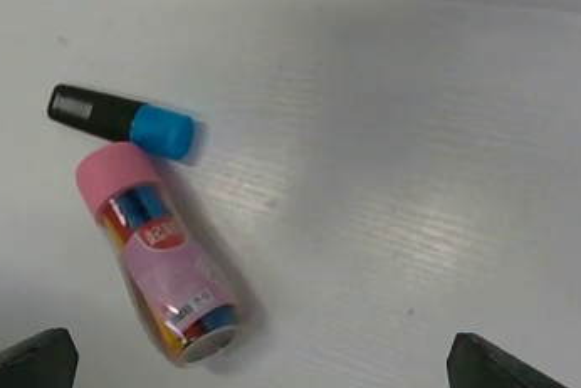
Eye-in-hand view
Input: Distance from the end of the fingers to the blue marker near (121, 120), please. No need to be exact.
Output: 266 millimeters.
